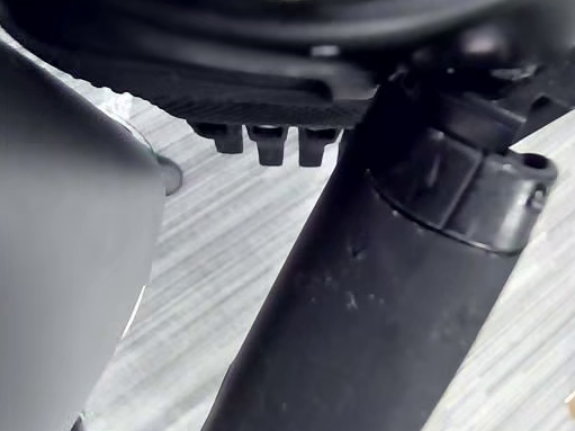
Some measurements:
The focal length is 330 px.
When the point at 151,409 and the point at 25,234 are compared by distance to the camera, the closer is the point at 25,234.
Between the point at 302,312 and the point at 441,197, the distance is 34 mm.
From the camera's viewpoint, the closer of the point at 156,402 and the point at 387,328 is the point at 387,328.
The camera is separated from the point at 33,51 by 59 mm.
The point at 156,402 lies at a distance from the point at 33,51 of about 726 mm.
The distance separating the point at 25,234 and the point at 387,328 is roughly 121 mm.
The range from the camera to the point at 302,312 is 66 mm.
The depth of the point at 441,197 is 58 mm.
